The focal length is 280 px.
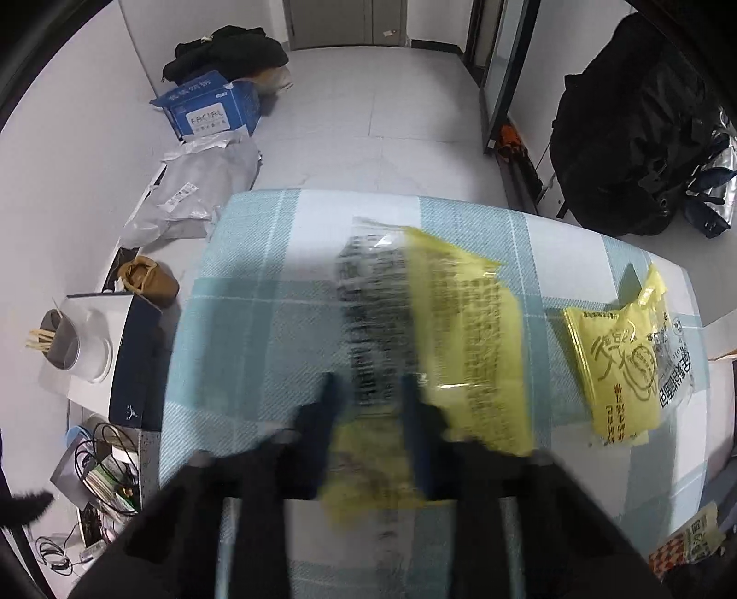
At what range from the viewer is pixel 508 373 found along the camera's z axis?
115 mm

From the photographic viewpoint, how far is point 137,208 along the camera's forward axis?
605 millimetres

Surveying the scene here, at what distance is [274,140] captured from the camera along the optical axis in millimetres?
799

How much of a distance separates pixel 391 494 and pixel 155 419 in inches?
24.36

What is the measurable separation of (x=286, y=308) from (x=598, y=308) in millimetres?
181

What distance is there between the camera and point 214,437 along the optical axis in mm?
110

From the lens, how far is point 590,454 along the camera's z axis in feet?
0.342

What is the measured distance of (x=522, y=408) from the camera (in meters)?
0.113

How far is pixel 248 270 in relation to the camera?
0.141m

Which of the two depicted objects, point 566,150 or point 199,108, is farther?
point 199,108

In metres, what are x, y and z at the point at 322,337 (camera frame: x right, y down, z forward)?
(-0.021, 0.011, 0.128)

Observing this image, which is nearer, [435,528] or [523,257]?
[435,528]

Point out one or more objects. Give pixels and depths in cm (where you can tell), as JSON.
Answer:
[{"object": "grey mailer bag", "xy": [203, 194], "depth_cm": 54.3}, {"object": "black bag", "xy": [622, 125]}, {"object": "cup", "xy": [88, 350]}, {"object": "long yellow-and-clear wrapper", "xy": [465, 323]}, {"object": "checked teal tablecloth", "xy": [240, 323], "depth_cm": 13.0}, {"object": "blue cardboard box", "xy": [207, 111], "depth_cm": 65.1}]

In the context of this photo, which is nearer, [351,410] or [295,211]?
[351,410]

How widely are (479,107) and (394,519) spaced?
1.341 metres

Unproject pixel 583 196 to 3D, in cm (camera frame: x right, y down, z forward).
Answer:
(32.3, -17.7, 30.7)

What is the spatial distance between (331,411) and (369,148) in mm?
862

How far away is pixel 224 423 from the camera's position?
113mm
